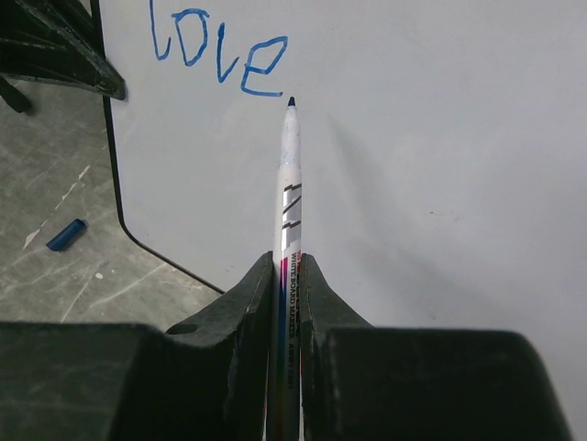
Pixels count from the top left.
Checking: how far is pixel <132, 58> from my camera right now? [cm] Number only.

22.0

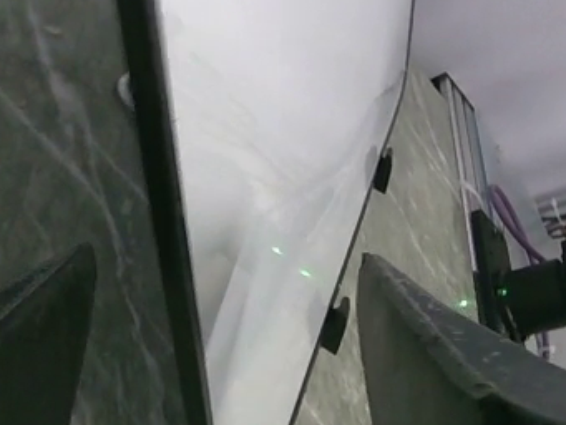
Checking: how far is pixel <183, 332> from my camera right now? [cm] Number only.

14.6

